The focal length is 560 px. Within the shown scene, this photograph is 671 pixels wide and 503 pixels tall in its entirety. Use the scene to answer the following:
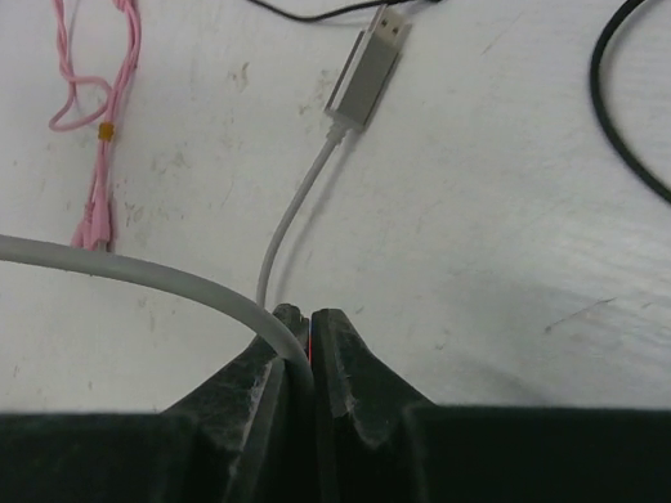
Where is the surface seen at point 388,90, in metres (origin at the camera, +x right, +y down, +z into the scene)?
(0.021, -0.064, 0.224)

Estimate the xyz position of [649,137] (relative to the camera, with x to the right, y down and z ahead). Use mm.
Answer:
(88, -32, 158)

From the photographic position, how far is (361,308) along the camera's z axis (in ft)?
0.696

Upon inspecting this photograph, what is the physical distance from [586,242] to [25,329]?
15.54 inches

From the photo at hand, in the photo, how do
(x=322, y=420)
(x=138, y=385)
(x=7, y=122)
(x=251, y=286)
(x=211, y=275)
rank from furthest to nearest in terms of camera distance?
1. (x=7, y=122)
2. (x=138, y=385)
3. (x=211, y=275)
4. (x=251, y=286)
5. (x=322, y=420)

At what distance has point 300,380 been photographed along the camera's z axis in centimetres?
10.3

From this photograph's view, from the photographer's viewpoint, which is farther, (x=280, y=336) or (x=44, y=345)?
(x=44, y=345)

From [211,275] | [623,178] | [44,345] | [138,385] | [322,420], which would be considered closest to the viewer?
[322,420]

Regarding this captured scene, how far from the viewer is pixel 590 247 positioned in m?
0.163

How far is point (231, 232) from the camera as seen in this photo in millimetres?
271

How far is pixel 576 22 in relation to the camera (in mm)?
178

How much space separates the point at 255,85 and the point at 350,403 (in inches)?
9.02

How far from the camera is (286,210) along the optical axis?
0.249 m

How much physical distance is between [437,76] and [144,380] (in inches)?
8.36

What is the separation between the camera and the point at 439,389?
0.185 meters

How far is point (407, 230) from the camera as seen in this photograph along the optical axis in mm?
205

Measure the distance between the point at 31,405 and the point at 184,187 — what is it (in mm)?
206

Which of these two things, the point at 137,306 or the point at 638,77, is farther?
the point at 137,306

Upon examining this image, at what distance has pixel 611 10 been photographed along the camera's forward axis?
172mm

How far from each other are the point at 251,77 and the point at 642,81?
0.600 feet

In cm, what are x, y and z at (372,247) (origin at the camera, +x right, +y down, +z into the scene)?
(1.4, -0.1, 21.4)

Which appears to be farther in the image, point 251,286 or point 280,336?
point 251,286

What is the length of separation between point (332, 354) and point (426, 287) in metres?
0.096
